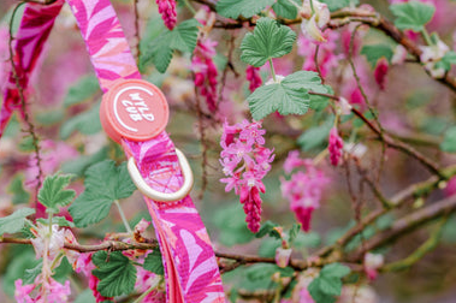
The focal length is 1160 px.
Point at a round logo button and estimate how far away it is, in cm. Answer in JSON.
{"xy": [134, 111], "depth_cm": 70.7}
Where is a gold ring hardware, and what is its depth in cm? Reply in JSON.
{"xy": [157, 192], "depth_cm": 68.4}
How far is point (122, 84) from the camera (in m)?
0.717
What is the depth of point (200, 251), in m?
0.674
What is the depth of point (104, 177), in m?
0.771
